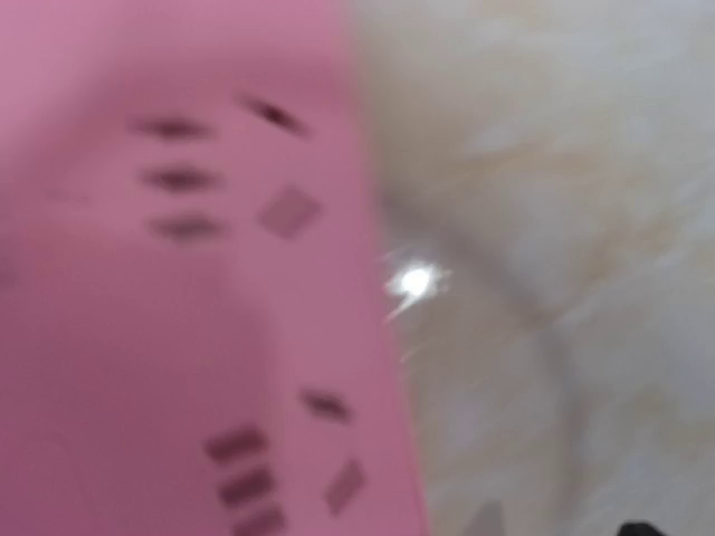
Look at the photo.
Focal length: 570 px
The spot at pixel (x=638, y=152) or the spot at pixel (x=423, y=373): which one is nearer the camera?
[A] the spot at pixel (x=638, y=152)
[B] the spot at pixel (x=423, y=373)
B
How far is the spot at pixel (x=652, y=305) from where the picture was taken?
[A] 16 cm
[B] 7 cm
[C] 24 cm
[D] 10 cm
A
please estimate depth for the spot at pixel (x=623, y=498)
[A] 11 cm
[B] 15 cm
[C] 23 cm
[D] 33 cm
B
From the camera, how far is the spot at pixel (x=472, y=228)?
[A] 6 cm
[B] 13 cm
B
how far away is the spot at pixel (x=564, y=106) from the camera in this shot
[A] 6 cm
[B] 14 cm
B
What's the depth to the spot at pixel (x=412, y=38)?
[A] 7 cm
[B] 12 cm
B
